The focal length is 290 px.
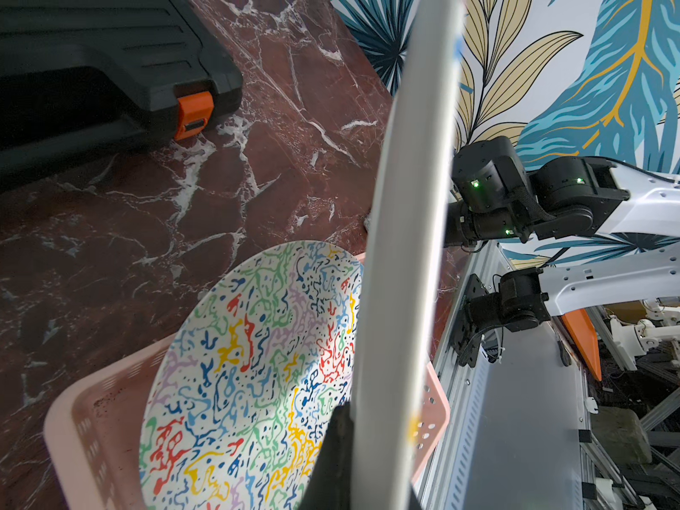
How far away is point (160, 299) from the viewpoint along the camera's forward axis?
276 millimetres

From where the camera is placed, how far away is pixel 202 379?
0.211 meters

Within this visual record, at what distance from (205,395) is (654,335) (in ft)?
5.296

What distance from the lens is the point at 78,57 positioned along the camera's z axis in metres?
0.230

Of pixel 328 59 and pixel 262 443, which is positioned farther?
pixel 328 59

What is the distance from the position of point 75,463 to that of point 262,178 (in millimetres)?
305

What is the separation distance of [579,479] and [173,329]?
889 mm

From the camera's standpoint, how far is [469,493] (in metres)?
0.421

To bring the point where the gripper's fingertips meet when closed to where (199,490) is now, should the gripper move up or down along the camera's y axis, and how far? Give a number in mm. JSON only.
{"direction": "down", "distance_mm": 109}

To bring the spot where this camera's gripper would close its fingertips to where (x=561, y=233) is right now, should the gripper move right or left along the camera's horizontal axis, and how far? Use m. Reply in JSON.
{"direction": "right", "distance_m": 0.248}

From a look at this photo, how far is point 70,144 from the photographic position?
0.231 meters

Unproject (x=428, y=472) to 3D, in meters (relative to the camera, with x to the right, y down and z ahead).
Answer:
(0.124, 0.283, 0.391)

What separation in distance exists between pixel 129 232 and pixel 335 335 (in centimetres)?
21.8

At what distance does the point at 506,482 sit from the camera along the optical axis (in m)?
0.478

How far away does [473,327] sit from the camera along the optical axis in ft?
1.797

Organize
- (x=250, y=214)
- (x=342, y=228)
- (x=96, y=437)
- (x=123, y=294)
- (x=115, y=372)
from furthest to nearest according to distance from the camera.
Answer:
(x=342, y=228), (x=250, y=214), (x=123, y=294), (x=96, y=437), (x=115, y=372)

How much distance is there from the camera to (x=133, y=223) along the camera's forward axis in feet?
0.929

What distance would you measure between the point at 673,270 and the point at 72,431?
24.23 inches

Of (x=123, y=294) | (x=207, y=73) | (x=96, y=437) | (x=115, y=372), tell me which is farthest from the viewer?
(x=207, y=73)

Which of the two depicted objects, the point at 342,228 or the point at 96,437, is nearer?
the point at 96,437

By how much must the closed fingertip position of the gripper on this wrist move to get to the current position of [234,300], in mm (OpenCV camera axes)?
(-85, -18, 127)

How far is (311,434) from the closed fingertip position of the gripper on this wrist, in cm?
22.9

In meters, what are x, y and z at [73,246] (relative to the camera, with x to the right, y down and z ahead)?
(-0.222, -0.007, 0.253)

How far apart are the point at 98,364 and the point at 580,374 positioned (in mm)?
1141

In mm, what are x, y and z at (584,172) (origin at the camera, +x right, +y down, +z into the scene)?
(275, -87, 303)

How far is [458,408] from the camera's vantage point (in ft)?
1.535

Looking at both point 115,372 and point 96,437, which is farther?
point 96,437
